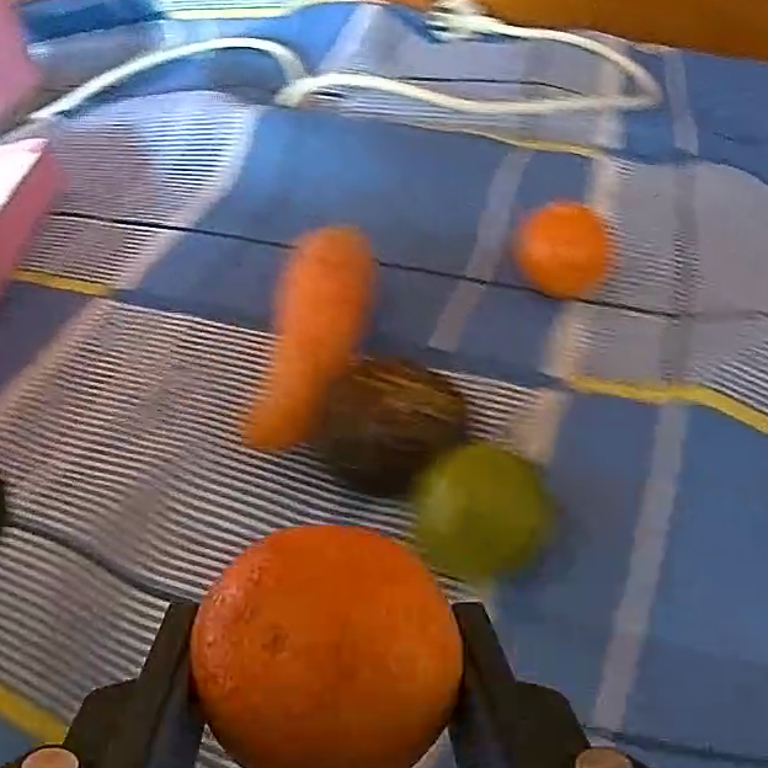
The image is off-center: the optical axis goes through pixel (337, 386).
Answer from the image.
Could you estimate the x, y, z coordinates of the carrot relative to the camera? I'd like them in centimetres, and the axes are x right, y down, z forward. 0.0, -3.7, 23.6
